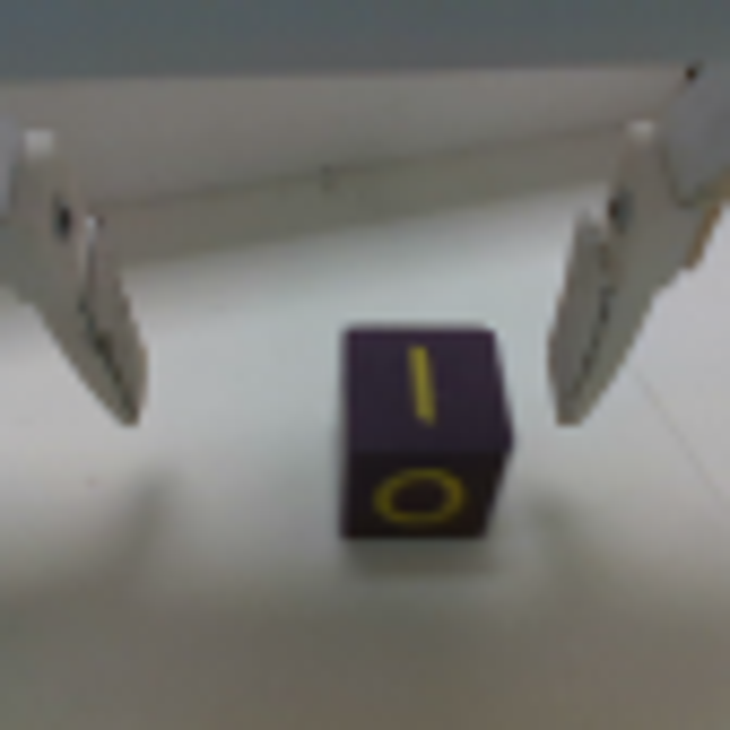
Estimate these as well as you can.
distance from camera to the spot at pixel (473, 569) in inches? Round it.
Approximately 8 inches
Distance from camera: which is greater, the spot at pixel (325, 178) or the spot at pixel (456, 595)?
The spot at pixel (325, 178)
Please report the distance between the lens and the spot at pixel (638, 560). (Unit: inches) Round it.
Approximately 8 inches
